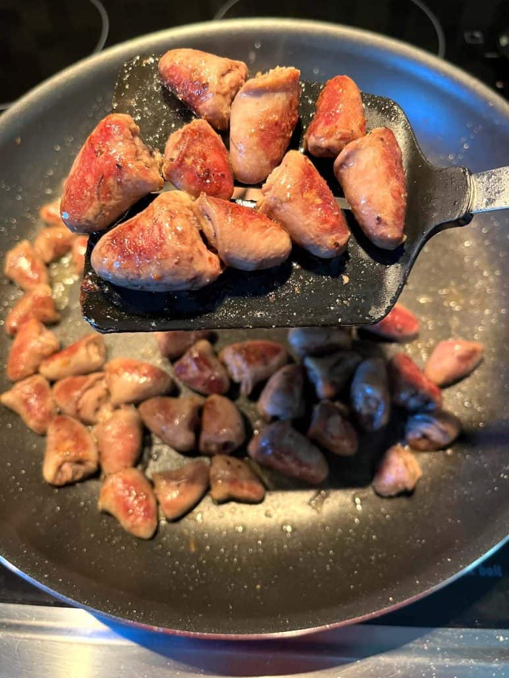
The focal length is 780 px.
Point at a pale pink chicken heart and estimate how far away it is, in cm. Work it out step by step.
Position in the image: (157, 249)
Edge pixels: (91, 258), (203, 243)
Size in the image = sqrt((203 - 91)^2 + (258 - 243)^2) = 113 px
Actual size: about 3.3 cm
Depth = focal length * actual size / size in the image = 780 * 3.3 / 113 = 22.8 cm
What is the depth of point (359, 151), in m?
0.237
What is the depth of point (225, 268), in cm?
23.8
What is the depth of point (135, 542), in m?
0.280
